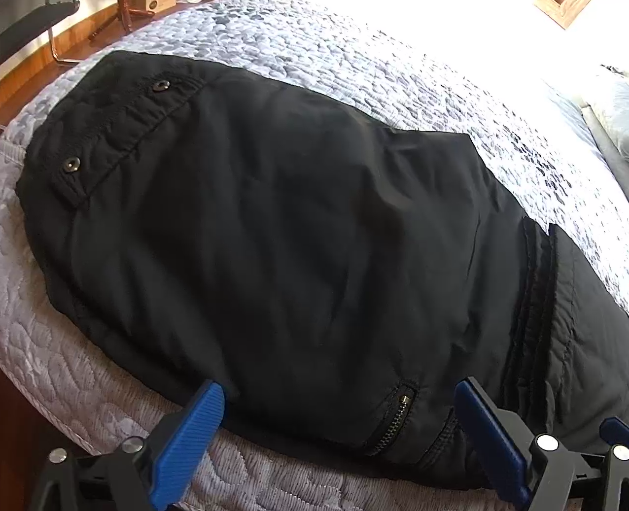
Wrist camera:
What distance separates the point at pixel (x=290, y=256) from the camera? -> 0.160 m
How far from the camera would you say the spot at (x=545, y=116) is? -> 0.587 m
Could you figure out which of the spot at (x=350, y=39) and the spot at (x=290, y=472) is farther away? -> the spot at (x=350, y=39)
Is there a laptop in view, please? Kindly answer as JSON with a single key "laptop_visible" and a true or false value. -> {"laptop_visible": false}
At what distance from the camera does the spot at (x=153, y=274) appear? -> 0.139 m
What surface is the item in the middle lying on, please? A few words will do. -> A bed with a quilted cover.
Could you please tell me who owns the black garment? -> Can't tell from the photo.
